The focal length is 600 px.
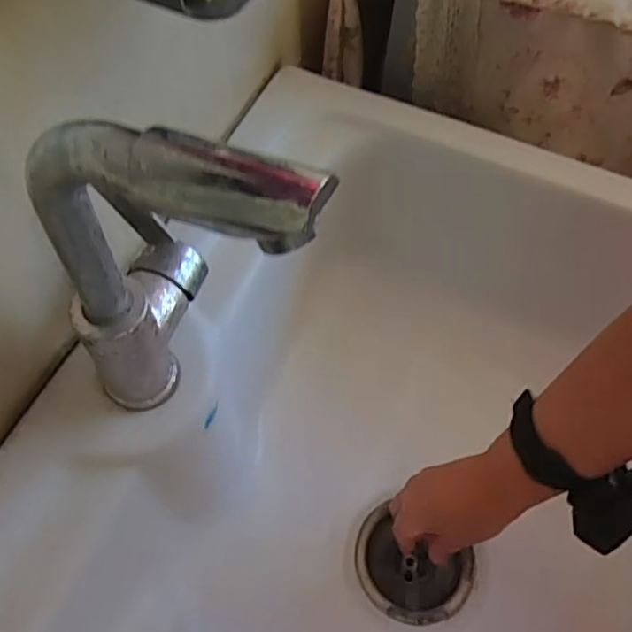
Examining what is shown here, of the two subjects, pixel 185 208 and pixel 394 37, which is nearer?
pixel 185 208

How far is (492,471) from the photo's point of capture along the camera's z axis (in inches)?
18.53

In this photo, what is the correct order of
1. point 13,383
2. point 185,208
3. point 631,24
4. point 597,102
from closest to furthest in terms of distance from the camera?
point 185,208 → point 13,383 → point 631,24 → point 597,102

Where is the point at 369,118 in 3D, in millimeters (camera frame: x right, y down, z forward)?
(48, -176, 533)

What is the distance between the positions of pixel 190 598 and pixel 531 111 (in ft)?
1.632

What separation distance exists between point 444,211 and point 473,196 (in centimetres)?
3.0

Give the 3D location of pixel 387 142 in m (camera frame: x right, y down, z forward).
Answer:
(0.063, -0.153, 0.528)

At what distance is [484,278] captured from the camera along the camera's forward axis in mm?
573

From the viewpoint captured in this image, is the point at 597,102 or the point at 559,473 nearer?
the point at 559,473

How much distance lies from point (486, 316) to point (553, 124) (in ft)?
0.608

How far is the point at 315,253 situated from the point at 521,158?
0.207 metres

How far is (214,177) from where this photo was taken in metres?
0.194

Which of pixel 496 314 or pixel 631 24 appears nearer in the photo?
pixel 631 24

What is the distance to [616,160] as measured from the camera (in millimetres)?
537

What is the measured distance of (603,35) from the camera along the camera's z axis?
1.516 feet

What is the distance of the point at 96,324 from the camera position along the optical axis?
1.048 feet

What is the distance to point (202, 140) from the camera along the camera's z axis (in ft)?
0.650

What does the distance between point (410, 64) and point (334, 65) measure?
0.080 metres

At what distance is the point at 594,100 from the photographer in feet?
1.656

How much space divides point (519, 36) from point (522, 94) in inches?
1.99

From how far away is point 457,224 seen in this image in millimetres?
554

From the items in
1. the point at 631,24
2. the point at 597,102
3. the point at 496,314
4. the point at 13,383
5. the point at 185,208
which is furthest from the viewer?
the point at 496,314

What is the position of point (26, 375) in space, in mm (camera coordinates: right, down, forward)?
(-183, 38, 378)
